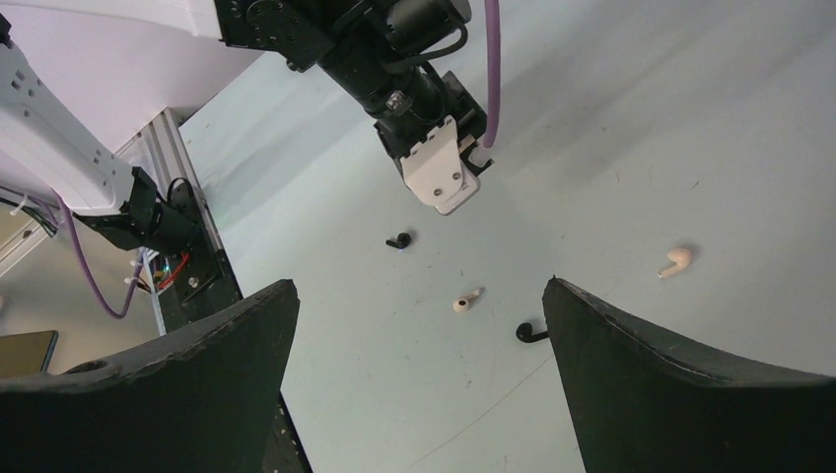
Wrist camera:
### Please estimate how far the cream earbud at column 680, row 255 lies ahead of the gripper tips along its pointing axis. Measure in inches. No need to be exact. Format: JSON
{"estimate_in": 6}

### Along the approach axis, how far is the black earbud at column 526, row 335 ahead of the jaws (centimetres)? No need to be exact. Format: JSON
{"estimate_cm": 10}

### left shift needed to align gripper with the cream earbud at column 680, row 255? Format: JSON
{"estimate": false}

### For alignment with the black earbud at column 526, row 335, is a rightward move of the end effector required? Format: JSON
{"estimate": true}

